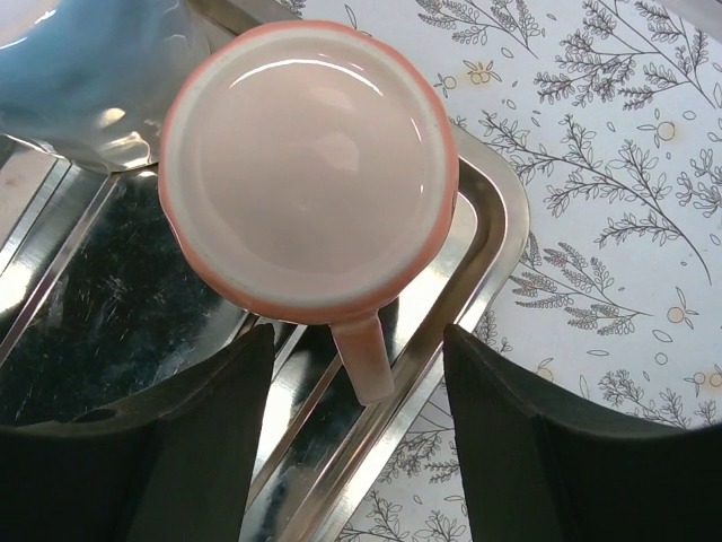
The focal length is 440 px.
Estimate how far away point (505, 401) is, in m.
0.083
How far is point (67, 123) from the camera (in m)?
0.135
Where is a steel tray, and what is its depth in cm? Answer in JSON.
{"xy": [478, 243], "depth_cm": 20.5}
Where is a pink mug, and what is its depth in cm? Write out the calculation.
Position in the image: (309, 171)
Opposite edges: (187, 80), (428, 264)
Size in pixels = √((428 − 187)² + (264 − 80)²) = 303 px
Actual size ≈ 7.7 cm
Distance from the camera = focal length × actual size ÷ size in pixels = 440 × 7.7 ÷ 303 = 11.2 cm
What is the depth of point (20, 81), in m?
0.113
